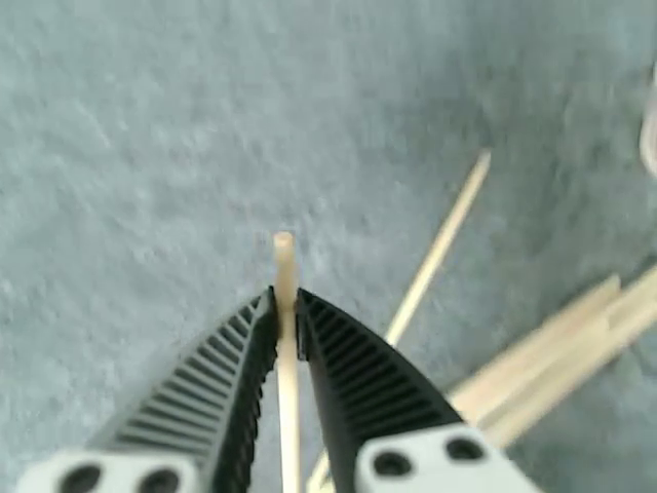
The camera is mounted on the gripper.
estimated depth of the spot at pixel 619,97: 8 inches.
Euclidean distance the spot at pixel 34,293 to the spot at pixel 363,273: 7 inches.
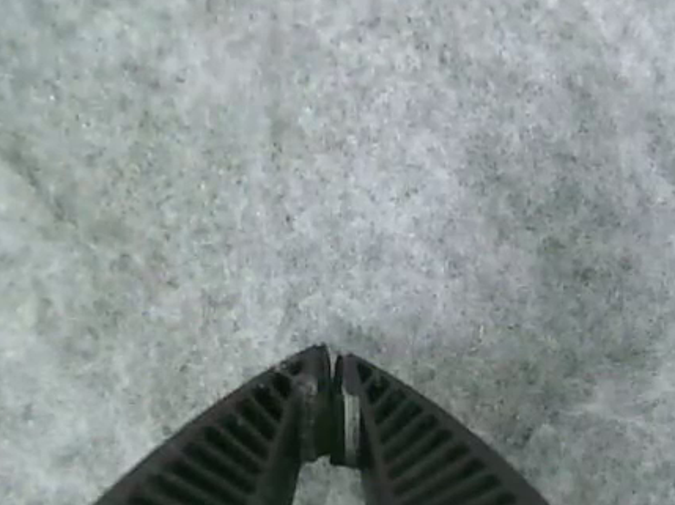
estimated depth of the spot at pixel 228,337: 6 inches.
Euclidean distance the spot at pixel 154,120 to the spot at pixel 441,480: 4 inches.
